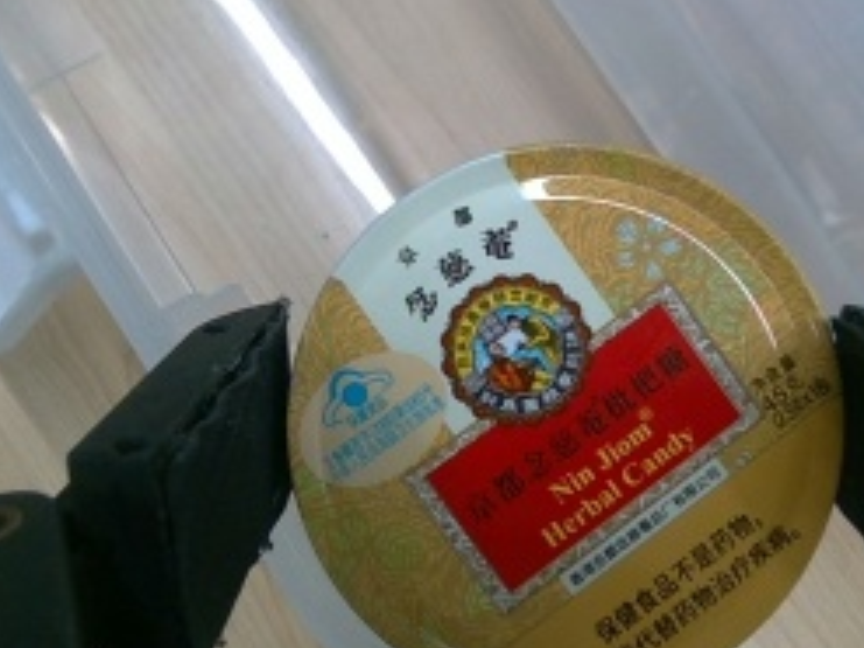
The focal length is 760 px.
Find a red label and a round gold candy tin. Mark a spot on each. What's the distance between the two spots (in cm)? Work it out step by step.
Red label: at (547, 478), depth ≈ 8.5 cm
Round gold candy tin: at (568, 408), depth ≈ 8.5 cm
Difference across the image ≈ 0.8 cm
Depth difference = 8.5 - 8.5 = 0.0 cm
Total distance = √(difference across the image² + depth difference²) = √(0.8² + 0.0²) = 0.8 cm
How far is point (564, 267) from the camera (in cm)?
8.6
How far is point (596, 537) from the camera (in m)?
0.085
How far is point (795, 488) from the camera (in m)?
0.087
